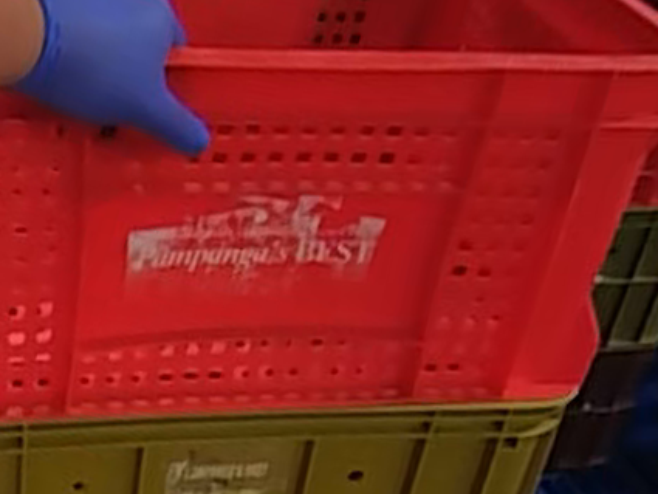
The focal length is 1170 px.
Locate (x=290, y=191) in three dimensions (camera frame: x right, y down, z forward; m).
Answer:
(-0.024, -0.033, 0.700)

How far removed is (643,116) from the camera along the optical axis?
745 mm

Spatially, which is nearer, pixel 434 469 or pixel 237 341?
pixel 237 341

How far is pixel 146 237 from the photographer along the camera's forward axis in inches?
27.16

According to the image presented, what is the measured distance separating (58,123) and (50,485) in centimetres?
26.6

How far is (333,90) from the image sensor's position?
66.4 centimetres

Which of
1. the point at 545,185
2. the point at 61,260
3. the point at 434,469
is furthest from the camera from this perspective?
the point at 434,469

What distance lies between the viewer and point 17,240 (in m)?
0.652

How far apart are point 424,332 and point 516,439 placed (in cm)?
11.0

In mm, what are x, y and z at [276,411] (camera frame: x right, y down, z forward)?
(-36, 108, 770)

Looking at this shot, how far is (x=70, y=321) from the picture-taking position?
0.698 m

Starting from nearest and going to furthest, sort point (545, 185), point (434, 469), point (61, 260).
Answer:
point (61, 260) < point (545, 185) < point (434, 469)

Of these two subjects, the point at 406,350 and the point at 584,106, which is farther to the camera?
the point at 406,350

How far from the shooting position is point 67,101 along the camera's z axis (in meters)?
0.575

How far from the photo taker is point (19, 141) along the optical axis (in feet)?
2.000

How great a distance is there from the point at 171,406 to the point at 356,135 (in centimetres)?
20.9

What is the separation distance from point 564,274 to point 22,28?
42.8cm

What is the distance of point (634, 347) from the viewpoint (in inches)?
72.24

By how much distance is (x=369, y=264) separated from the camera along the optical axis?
0.760 m

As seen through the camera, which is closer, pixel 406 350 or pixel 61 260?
pixel 61 260

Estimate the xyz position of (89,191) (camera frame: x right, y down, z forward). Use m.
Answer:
(-0.137, -0.032, 0.653)

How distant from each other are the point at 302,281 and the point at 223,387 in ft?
0.290

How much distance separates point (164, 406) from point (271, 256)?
119mm
